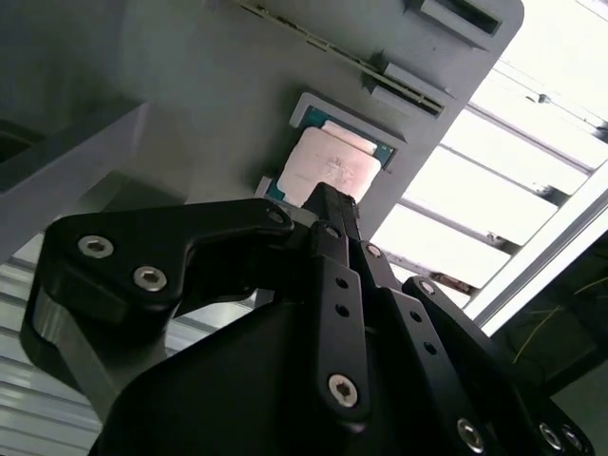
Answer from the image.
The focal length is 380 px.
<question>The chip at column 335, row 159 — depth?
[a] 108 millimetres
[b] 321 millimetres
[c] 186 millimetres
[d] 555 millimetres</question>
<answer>c</answer>
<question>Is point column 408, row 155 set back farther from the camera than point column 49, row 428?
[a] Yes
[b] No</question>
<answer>b</answer>
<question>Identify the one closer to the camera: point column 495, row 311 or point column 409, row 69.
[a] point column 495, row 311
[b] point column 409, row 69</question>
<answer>b</answer>
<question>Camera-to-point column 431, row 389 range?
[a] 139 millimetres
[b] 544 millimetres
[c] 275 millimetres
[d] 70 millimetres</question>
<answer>d</answer>
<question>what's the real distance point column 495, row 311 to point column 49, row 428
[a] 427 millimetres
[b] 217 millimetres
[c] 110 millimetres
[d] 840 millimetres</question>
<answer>a</answer>
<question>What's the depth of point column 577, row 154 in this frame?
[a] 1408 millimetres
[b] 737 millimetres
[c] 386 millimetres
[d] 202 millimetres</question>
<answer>d</answer>
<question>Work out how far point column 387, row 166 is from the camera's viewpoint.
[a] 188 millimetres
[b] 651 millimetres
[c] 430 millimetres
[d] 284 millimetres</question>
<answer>a</answer>
